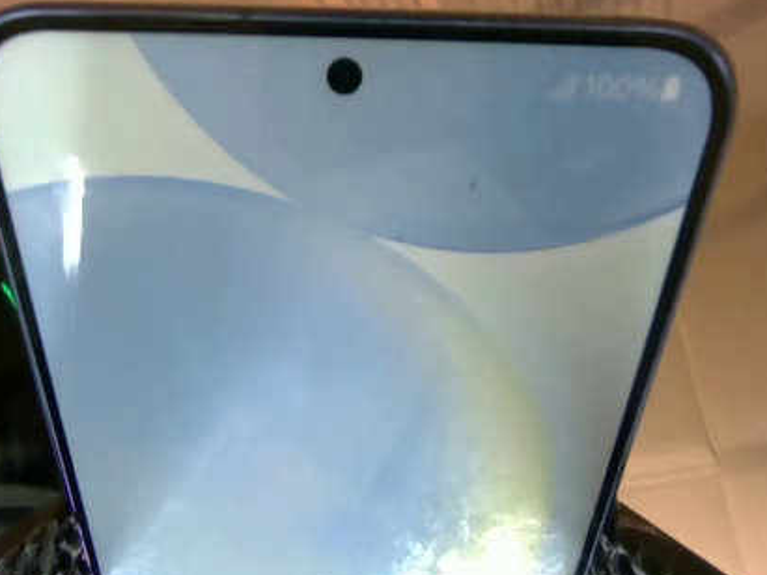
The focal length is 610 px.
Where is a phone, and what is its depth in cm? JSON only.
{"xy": [349, 213], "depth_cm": 6.3}
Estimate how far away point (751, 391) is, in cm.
80.6
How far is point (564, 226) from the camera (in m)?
0.063
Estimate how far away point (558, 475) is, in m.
0.079
